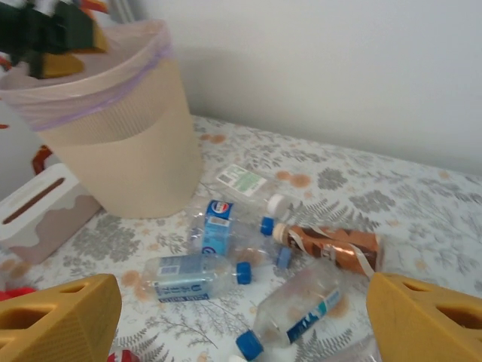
Query: how far do I still have to push forward to be even with the bottle at 309,296
Result: 20.4 centimeters
Query: How much higher or lower than the tool line is the bottle at 309,296, as seen by the wrist camera?
Result: down 22.7 centimeters
Query: Before grasping the bottle at 309,296, does the gripper need to go left? Reply YES or NO.
Result: NO
